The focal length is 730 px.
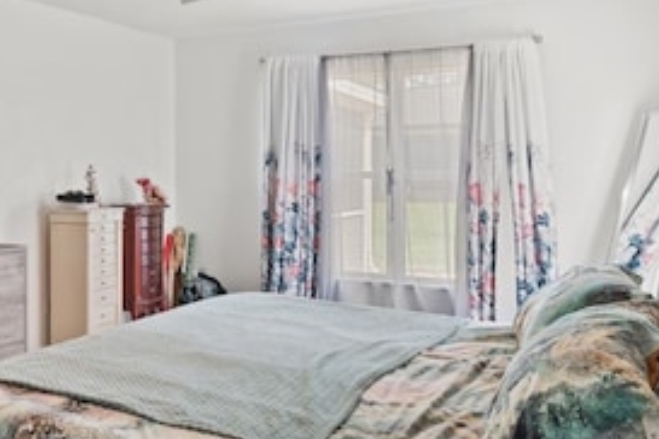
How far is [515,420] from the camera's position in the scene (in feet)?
5.79

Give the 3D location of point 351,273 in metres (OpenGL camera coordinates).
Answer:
(0.13, -0.41, -5.94)

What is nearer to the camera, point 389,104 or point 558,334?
point 558,334

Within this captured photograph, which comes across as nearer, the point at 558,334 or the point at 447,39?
the point at 558,334

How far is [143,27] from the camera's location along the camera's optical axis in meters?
5.87

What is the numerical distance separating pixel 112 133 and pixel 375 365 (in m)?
3.82

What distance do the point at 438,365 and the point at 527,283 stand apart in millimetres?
2787

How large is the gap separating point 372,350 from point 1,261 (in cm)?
248

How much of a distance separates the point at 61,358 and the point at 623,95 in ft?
13.7

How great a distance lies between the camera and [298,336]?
3.02 m

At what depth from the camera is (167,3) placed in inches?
197

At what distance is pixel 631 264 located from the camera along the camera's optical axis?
496 centimetres

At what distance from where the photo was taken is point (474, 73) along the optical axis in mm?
5485

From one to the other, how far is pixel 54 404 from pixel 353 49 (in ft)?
14.2

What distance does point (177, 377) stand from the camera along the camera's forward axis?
236 centimetres

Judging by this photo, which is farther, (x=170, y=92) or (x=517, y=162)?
(x=170, y=92)

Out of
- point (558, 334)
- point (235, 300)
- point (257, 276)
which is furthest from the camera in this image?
point (257, 276)

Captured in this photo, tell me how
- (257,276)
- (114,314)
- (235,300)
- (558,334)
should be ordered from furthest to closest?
(257,276) > (114,314) > (235,300) > (558,334)

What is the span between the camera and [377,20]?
576cm

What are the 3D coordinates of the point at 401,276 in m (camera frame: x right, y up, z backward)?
(0.50, -0.41, -5.79)

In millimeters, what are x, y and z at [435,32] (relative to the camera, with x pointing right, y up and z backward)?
(757, 1419, -5621)

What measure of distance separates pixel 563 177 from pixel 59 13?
3.79m

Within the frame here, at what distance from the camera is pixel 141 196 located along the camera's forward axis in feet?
19.8
